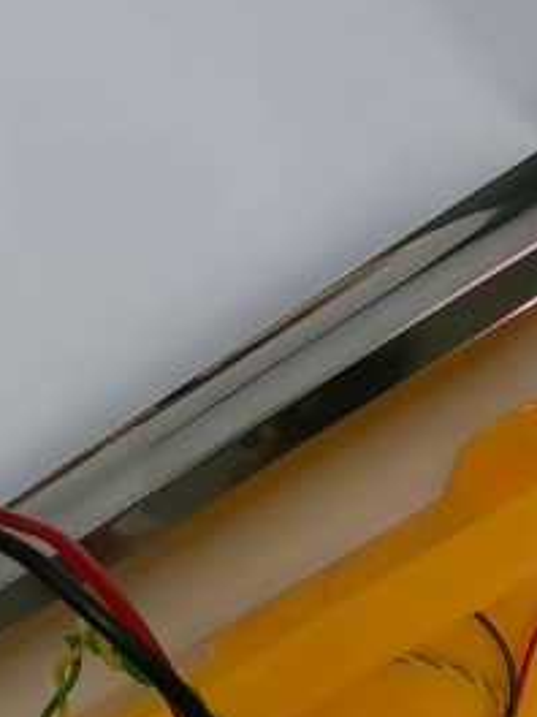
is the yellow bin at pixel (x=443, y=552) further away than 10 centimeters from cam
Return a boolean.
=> true
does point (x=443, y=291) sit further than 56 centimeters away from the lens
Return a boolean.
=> false
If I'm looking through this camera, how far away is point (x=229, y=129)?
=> It's 25.0 centimeters away.
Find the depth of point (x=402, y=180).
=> Looks like 25.2 centimeters.
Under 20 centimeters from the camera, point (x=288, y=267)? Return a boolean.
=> false
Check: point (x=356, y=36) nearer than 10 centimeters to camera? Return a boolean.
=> false
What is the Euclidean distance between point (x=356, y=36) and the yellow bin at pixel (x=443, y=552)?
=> Roughly 11.7 centimeters.
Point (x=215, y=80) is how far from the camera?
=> 24.8 centimeters.
